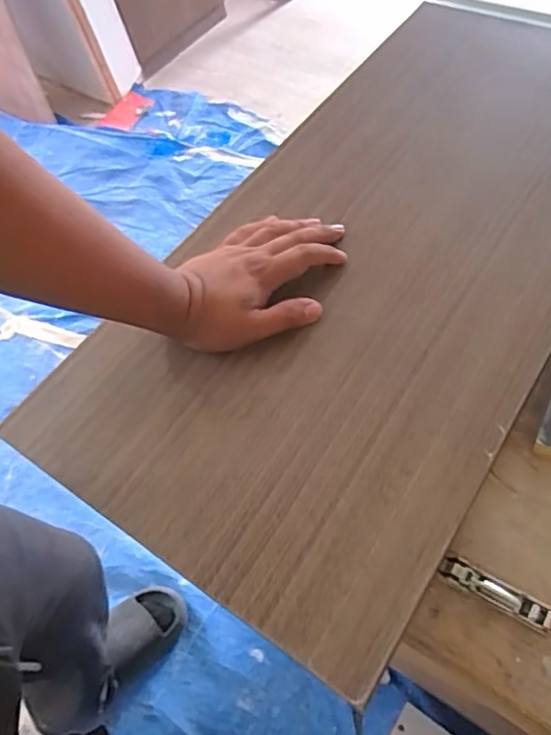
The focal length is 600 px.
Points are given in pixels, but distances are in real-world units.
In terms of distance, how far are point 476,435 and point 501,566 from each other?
8.9cm

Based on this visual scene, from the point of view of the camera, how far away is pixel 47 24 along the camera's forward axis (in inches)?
72.66

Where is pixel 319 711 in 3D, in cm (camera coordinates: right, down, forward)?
(7.9, 57.7, 106.5)

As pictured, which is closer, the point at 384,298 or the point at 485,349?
the point at 485,349

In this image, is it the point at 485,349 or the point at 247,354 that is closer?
the point at 485,349

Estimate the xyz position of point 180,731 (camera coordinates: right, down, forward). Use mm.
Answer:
(-152, 604, 1084)

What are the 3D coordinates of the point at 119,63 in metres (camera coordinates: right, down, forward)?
(-0.501, -0.993, 1.948)

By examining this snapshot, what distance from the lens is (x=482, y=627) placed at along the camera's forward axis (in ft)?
1.28

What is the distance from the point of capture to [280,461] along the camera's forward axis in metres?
0.45

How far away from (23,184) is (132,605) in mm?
960

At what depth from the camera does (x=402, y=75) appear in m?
0.68

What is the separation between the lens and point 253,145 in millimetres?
1802

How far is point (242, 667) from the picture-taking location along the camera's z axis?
3.659 ft

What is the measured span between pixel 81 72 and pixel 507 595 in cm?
211.5

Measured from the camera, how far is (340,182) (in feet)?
1.95

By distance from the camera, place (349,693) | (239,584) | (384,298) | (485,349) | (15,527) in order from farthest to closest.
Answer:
1. (15,527)
2. (384,298)
3. (485,349)
4. (239,584)
5. (349,693)

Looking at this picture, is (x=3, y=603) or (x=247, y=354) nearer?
(x=247, y=354)

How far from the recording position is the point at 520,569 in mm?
405

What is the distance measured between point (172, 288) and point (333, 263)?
0.14 metres

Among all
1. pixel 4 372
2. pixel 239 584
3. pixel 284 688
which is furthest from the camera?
pixel 4 372

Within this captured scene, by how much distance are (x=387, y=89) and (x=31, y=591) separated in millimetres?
653

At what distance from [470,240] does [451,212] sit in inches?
1.69

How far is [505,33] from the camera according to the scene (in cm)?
67.1
